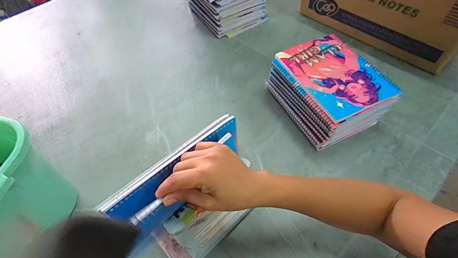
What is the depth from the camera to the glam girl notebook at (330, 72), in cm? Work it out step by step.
Edge pixels: (275, 56), (401, 92)
Actual span across the view ≈ 25.1 cm
Span in the image = sqrt((401 - 275)^2 + (92 - 56)^2) = 131 px
Focal length ≈ 260 px
Distance = focal length * actual span / span in the image = 260 * 25.1 / 131 = 49.8 cm
